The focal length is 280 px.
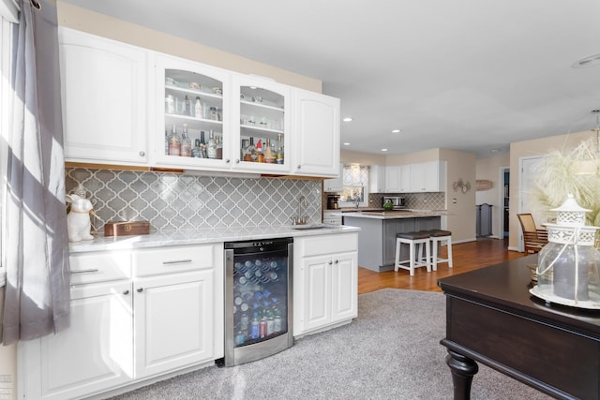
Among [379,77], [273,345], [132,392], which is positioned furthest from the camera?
[379,77]

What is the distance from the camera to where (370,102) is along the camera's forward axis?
3924 millimetres

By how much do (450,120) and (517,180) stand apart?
10.1 ft

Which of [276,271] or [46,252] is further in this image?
[276,271]

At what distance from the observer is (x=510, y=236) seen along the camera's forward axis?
21.9 feet

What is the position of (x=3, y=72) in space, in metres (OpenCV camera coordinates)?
(-1.43, -0.62, 1.37)

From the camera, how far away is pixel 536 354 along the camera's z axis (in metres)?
0.85

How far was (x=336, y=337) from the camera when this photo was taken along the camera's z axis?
2432 millimetres

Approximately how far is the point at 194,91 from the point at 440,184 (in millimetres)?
6711

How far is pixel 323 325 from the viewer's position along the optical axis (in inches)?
96.0

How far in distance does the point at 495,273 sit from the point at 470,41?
6.70ft

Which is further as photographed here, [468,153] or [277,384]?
[468,153]

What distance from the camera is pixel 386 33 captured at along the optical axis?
2277 mm

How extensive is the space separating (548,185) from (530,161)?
668 cm

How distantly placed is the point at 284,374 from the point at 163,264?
1087mm

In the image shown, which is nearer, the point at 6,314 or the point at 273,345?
the point at 6,314

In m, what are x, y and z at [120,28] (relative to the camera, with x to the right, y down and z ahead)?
(-1.37, -1.31, 2.17)

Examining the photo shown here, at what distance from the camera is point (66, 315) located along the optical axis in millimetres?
1490

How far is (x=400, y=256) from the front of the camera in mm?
5027

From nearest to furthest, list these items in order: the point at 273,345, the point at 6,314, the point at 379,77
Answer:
the point at 6,314
the point at 273,345
the point at 379,77

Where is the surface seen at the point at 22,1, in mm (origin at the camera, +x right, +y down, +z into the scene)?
(-1320, -947, 1354)

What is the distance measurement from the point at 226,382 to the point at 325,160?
1948mm

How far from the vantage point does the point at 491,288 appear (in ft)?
3.45
